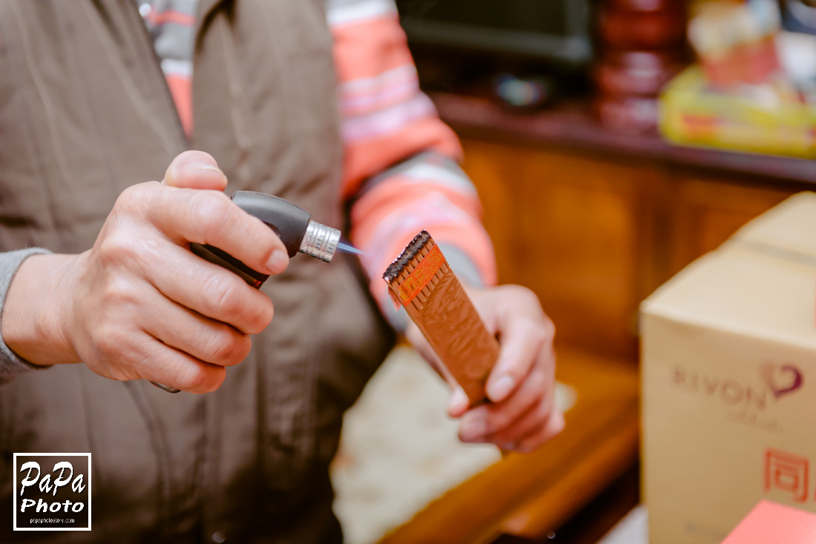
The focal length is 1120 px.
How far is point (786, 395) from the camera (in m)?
0.587
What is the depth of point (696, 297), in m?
0.631
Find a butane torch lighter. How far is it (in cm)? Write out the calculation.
Position in the image: (285, 230)
Endpoints: (151, 382), (309, 213)
Size in the image = √((309 - 151)² + (382 - 213)²) = 231 px
True size ≈ 10.5 cm
Depth = focal length × true size / size in the image = 1120 × 10.5 / 231 = 50.9 cm
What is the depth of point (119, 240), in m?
0.495
